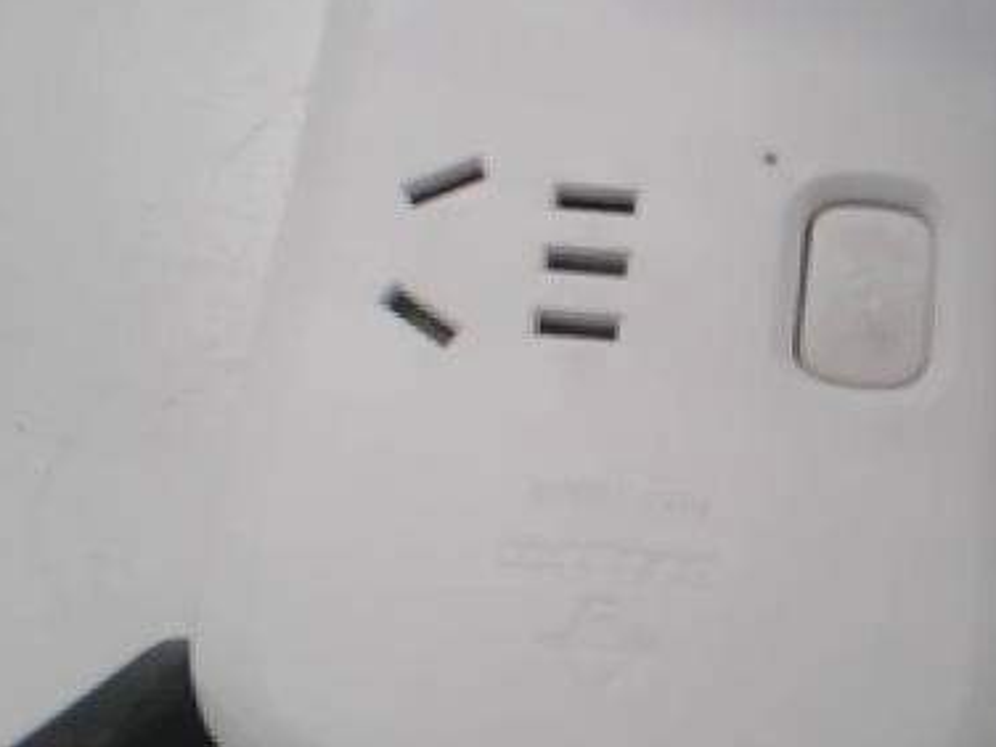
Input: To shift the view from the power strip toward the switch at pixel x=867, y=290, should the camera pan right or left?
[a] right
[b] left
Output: a
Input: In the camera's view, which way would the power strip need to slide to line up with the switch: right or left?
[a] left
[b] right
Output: b
